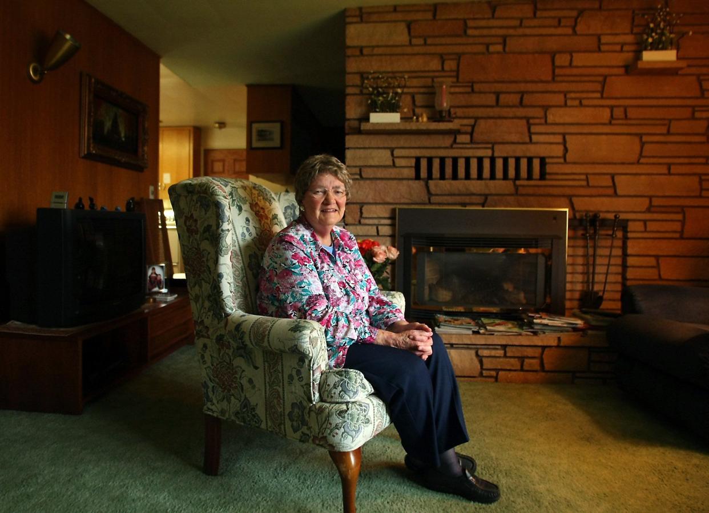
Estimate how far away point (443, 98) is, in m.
3.080
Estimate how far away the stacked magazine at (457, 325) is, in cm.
280.7
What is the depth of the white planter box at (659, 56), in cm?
294.7
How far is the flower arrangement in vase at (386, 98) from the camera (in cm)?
318.6
